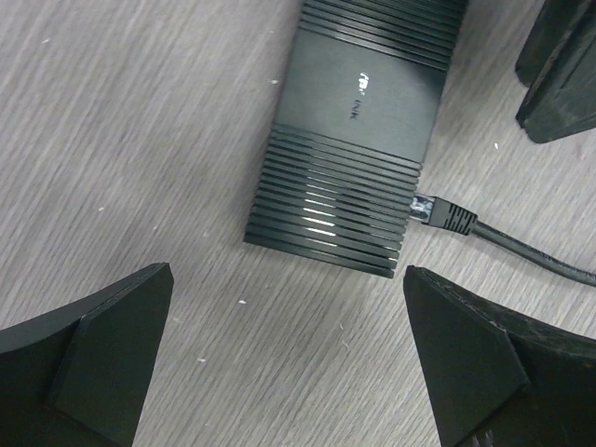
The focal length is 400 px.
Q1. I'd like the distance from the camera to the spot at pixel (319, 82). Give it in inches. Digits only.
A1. 6.3

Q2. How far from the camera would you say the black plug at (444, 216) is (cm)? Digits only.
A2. 18.0

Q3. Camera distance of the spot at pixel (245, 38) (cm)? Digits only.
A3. 18.3

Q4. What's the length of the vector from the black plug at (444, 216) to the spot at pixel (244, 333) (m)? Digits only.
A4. 0.108

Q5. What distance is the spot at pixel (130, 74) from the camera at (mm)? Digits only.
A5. 181

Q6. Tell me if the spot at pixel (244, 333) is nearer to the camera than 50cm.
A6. Yes.

